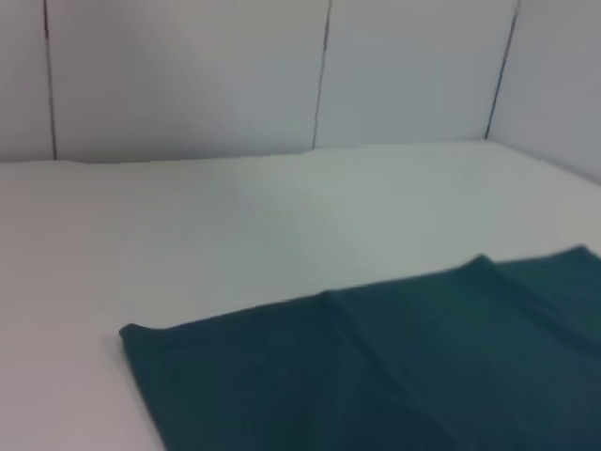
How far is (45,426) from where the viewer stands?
0.35 meters

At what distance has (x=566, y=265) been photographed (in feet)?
2.04

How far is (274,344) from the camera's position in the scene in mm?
447

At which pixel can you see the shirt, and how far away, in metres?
[394, 365], 0.437 metres

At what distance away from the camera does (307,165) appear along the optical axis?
33.48 inches

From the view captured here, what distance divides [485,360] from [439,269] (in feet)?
0.48

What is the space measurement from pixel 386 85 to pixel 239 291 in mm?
552

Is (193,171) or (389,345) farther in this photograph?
(193,171)

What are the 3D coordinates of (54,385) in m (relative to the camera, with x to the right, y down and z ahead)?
(-0.160, 0.105, 0.386)

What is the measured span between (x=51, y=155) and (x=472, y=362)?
58.8cm

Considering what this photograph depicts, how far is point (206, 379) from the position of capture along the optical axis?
15.82 inches

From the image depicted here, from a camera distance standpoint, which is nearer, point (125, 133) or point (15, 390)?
point (15, 390)

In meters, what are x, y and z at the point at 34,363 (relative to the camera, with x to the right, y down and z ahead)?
(-0.182, 0.094, 0.404)

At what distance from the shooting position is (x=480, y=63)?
1.00 metres

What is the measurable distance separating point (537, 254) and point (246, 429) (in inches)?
16.76

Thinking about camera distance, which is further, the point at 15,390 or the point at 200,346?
the point at 200,346

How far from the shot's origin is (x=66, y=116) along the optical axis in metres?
0.74

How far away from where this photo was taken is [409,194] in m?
0.78
